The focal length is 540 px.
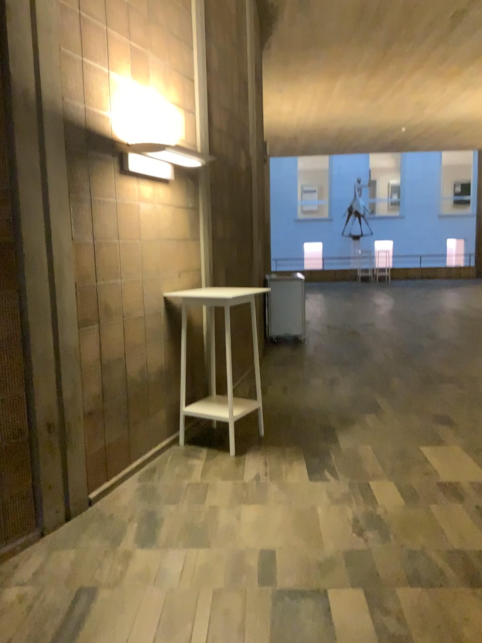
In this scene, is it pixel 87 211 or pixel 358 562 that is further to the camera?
pixel 87 211

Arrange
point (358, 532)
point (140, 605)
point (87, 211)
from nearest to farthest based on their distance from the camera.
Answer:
point (140, 605)
point (358, 532)
point (87, 211)

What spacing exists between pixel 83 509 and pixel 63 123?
7.06ft

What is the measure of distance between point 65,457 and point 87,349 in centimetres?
62

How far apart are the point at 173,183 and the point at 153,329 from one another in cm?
111

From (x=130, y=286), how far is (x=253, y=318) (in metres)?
1.18

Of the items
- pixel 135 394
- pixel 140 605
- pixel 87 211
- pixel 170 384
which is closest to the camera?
pixel 140 605

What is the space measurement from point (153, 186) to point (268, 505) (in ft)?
7.32

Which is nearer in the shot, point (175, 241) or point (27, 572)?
point (27, 572)

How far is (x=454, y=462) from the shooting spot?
3584mm

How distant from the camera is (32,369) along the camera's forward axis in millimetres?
2734

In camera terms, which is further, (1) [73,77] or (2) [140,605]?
(1) [73,77]

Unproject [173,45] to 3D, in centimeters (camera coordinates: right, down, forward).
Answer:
(-51, -204, 407)

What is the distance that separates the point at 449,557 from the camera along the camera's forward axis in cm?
254

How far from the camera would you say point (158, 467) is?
12.0ft

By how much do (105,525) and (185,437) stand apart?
51.9 inches

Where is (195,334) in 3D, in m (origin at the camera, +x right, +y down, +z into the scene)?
(-0.36, 0.16, 4.31)

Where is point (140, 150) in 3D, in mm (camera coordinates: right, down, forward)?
(-660, -1087, 3561)

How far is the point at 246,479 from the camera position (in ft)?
11.2

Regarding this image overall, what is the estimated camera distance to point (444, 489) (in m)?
3.20

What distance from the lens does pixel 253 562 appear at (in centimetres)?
254

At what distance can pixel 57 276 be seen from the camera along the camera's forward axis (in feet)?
9.37

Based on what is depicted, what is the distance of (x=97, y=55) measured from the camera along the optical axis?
314cm
